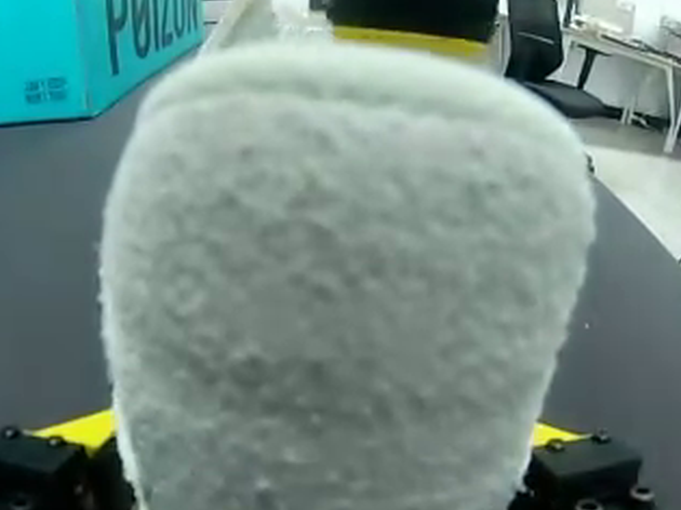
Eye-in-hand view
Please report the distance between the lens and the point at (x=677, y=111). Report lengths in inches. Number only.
109.3
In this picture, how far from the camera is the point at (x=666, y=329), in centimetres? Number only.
18.3
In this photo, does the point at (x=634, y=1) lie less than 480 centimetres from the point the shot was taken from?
yes
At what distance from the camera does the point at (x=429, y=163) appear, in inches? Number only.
1.7
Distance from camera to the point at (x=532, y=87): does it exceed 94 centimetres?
yes
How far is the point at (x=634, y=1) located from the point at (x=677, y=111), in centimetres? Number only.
95.7
